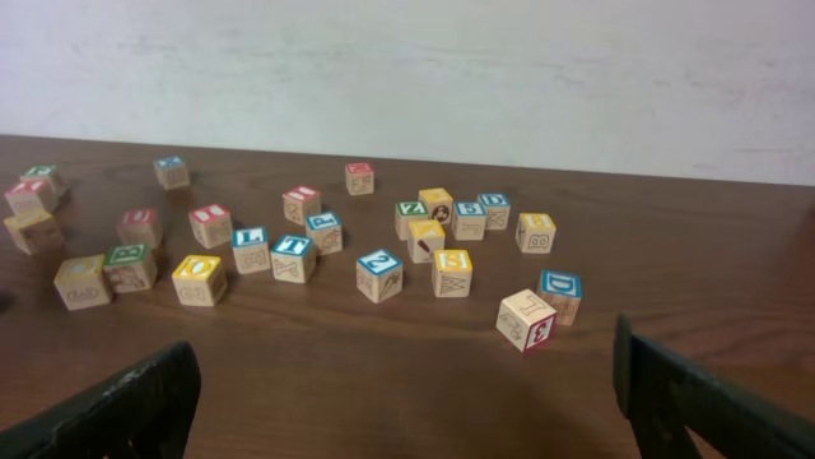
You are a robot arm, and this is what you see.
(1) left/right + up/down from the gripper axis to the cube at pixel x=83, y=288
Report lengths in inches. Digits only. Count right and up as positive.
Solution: -10.0, -4.2
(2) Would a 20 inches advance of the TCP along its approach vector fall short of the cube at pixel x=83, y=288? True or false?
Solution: false
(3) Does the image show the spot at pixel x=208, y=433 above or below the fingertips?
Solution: below
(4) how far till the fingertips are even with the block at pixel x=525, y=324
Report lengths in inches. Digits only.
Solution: 6.6
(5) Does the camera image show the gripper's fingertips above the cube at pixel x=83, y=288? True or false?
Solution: false
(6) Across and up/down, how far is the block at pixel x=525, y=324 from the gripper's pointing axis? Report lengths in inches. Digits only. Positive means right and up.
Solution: +3.4, -4.5
